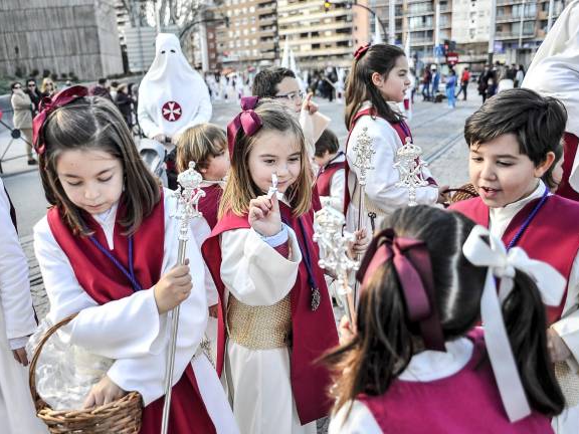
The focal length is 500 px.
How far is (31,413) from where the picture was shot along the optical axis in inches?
92.1

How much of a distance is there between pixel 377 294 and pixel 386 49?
2549 mm

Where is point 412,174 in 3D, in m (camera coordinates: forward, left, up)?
(2.18, -0.53, 0.18)

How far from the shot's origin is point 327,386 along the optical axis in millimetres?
2057

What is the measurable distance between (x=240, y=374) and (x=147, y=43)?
1368 inches

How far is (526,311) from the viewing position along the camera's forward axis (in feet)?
3.67

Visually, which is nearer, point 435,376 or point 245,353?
point 435,376

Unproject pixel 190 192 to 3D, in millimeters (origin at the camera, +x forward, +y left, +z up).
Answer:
(1515, 307, 76)

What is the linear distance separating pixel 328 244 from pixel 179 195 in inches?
23.0

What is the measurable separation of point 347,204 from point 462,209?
61.2 inches

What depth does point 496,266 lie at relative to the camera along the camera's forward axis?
3.31 feet

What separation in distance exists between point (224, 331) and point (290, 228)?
1.78ft

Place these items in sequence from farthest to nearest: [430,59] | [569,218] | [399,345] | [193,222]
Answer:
[430,59] > [193,222] > [569,218] > [399,345]

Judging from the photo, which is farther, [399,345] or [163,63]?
[163,63]

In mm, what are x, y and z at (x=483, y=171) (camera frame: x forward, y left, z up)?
(1738, -657, 156)

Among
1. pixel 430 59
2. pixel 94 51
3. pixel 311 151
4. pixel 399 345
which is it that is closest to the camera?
pixel 399 345

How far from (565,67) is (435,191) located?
89cm

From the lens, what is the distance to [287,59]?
62.5 feet

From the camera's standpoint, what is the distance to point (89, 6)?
26.0 meters

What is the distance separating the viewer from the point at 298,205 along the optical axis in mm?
2135

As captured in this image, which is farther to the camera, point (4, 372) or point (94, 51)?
point (94, 51)

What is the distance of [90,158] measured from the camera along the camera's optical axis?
1.61 meters

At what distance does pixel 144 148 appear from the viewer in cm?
461
